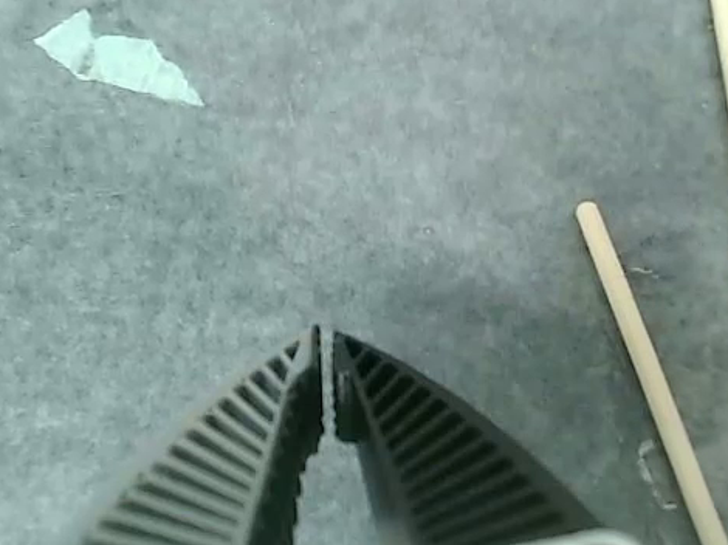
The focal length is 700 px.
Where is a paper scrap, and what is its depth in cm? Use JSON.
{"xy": [115, 56], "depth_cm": 15.8}
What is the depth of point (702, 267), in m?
0.158
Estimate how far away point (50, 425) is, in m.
0.148
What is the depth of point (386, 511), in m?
0.093
